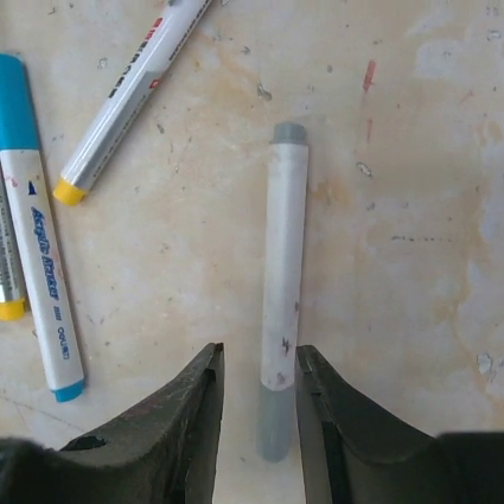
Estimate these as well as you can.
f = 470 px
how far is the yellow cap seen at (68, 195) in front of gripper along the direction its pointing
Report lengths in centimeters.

4.6

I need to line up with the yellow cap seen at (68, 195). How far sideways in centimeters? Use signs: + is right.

-6.6

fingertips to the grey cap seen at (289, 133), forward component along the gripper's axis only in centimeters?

6.3

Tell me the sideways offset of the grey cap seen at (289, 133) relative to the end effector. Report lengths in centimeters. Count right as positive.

1.0

